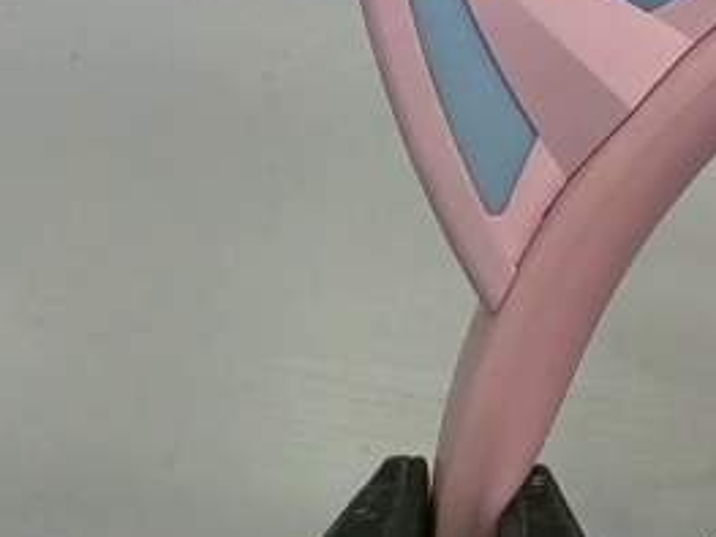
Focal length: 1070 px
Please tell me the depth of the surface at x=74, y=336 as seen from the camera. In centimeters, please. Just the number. 48.1
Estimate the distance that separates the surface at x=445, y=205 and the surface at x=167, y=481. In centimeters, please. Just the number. 37.4
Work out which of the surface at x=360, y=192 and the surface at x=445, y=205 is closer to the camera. surface at x=445, y=205
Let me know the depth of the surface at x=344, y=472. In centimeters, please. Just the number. 48.4
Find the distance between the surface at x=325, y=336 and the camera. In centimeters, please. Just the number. 50.0
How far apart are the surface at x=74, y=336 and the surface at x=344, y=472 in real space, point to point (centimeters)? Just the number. 13.1
